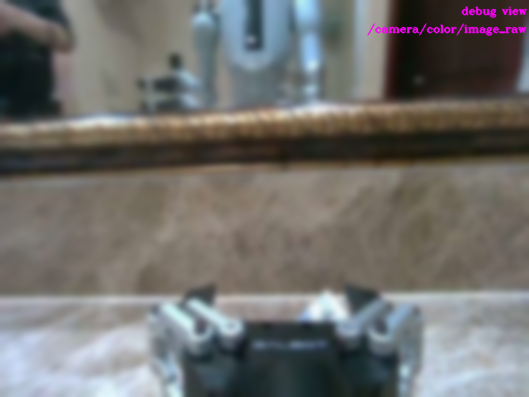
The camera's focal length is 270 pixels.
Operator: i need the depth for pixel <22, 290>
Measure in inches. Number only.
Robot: 14.3
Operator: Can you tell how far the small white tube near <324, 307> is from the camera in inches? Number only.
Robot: 11.7
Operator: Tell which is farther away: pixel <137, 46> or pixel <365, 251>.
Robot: pixel <137, 46>
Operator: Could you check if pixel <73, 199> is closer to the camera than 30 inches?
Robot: Yes
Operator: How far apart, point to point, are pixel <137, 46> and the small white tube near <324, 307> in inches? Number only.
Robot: 97.3
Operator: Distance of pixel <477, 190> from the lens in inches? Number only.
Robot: 12.1
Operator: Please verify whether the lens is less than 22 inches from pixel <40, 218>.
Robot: Yes
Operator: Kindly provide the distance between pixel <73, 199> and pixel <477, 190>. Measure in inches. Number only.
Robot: 19.2
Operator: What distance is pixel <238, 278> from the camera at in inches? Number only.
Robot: 13.5
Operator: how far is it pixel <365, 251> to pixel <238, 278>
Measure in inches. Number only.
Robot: 6.2
